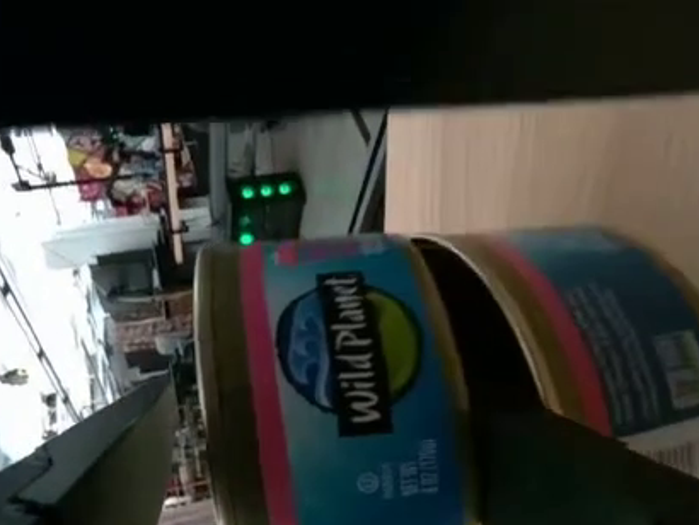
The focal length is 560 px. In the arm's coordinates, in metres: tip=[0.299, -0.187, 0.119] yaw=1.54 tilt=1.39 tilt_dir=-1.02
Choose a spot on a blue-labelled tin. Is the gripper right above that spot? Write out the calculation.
Blue-labelled tin: at (324, 409)
Spot straight below the gripper: (664, 331)
Error right in the image ≈ 0.007 m (measured parallel to the ground, though from here the point appears left of the landing spot)
Error up in the image ≈ 0.010 m (measured parallel to the ground, though from here the point appears below the landing spot)
Image right, in the arm's axes = (cos(yaw), sin(yaw)) = (cos(1.54), sin(1.54)) = (0.031, 1.000)
Image up, in the arm's axes = (-sin(yaw), cos(yaw)) = (-1.000, 0.031)
Move = error right × image right + error up × image up = 0.007 × (0.031, 1.000) + 0.010 × (-1.000, 0.031) = (-0.010, 0.007) m
Target = tip + move = (0.299, -0.187) + (-0.010, 0.007) = (0.289, -0.180) m
Length of the move = √((-0.010)² + 0.007²) = 0.012 m
Lined up (within 0.02 m)? 0.012 < 0.02, so yes
